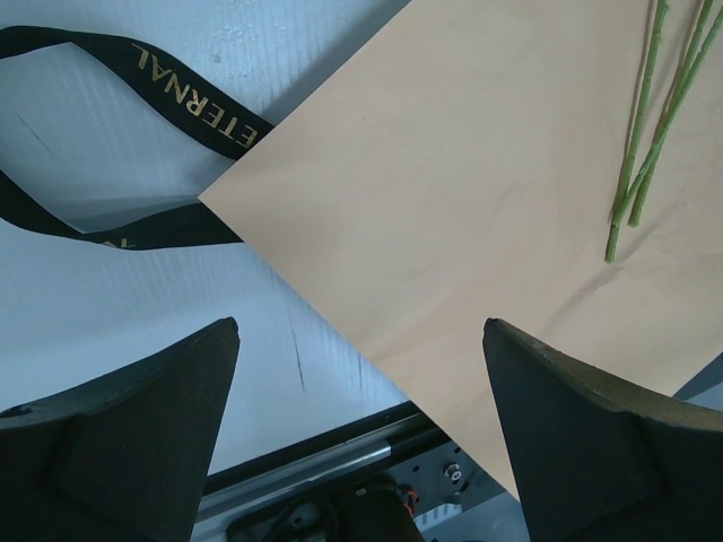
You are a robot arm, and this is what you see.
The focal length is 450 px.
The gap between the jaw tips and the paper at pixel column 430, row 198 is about 132 mm.
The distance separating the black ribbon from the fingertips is 122 mm.
